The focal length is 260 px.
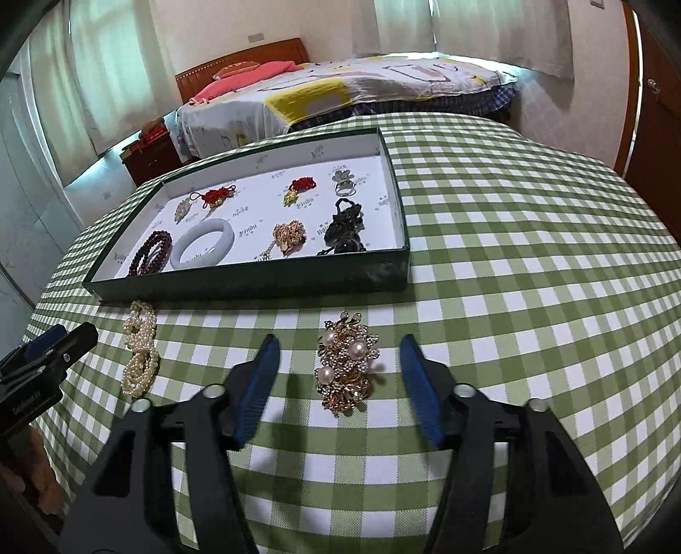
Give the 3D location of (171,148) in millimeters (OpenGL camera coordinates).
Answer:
(-1375, 1030, -1619)

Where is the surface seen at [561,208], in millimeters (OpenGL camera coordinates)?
(225, 68, -190)

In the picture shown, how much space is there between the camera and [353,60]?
1475 millimetres

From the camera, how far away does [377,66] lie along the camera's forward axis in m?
0.830

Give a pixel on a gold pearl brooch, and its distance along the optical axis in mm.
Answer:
[347, 368], 121 mm

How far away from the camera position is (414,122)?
1.390ft

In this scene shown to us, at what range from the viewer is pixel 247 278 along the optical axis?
15.5 cm

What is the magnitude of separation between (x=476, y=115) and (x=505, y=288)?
119.4cm

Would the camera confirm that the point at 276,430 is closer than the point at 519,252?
Yes

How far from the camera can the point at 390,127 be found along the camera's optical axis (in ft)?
1.393

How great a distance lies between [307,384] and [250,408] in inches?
2.32

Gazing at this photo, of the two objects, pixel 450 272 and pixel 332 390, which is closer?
pixel 332 390

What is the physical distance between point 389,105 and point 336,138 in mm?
516

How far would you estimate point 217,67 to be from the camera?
1666 mm

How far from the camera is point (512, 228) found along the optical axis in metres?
0.182

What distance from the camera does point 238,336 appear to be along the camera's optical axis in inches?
6.20

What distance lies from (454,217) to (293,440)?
7.71 inches

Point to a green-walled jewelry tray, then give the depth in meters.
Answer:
(255,279), 0.157 meters

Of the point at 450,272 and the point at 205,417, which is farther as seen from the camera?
the point at 450,272

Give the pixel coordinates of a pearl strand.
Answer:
(138,353)
